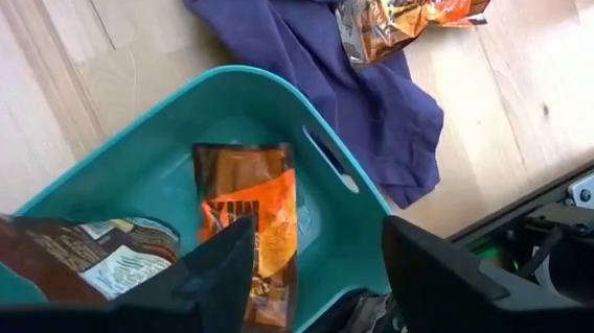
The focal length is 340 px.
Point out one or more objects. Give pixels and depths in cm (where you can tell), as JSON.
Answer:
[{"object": "brown packet", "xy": [73, 256]}, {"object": "orange packet", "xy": [277, 220], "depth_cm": 21.4}]

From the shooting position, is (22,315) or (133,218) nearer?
(22,315)

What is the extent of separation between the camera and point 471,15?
0.794 ft

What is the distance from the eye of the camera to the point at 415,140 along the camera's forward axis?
0.23 meters

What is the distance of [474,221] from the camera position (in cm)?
27.7

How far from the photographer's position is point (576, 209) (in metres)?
0.23

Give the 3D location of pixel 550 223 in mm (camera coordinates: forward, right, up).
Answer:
(241, 180, -41)

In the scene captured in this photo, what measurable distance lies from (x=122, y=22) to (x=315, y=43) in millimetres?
127

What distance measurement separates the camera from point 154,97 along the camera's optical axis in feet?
0.74

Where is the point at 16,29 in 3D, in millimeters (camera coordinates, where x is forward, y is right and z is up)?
(209, -175, 86)

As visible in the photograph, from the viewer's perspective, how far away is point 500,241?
0.26 metres

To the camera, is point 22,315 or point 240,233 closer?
point 22,315

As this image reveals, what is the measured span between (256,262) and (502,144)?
0.719ft

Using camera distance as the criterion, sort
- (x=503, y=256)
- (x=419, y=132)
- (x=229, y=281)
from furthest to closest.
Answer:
1. (x=503, y=256)
2. (x=419, y=132)
3. (x=229, y=281)

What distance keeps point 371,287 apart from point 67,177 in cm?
16.2

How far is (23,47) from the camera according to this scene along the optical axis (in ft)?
0.69

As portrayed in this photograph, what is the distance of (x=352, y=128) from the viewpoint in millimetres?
235

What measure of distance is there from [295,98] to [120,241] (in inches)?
4.67
